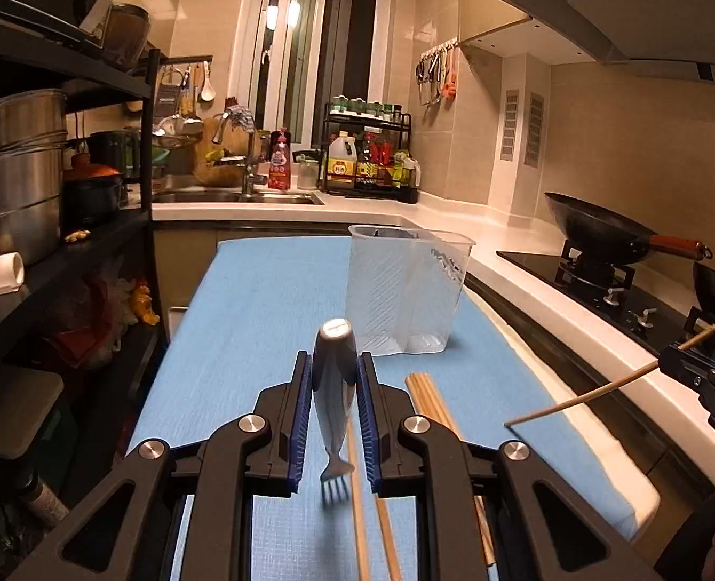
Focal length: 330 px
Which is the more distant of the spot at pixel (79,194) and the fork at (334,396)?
the spot at pixel (79,194)
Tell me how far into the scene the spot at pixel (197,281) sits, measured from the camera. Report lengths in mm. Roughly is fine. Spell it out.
nine hundred seventy-one millimetres
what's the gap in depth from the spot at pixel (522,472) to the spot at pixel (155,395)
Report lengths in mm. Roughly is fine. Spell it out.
two hundred twenty-one millimetres
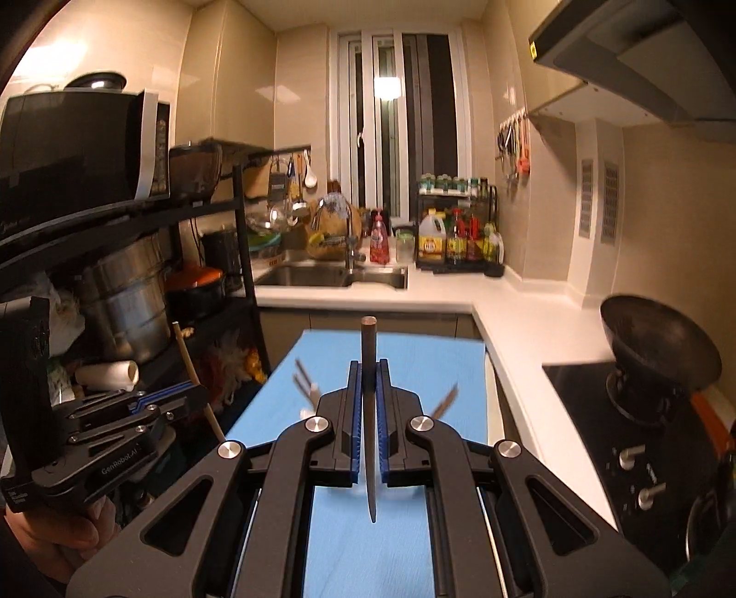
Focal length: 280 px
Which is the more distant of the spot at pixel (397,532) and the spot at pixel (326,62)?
the spot at pixel (326,62)
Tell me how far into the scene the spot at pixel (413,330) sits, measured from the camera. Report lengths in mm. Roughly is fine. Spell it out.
nine hundred eighty-six millimetres
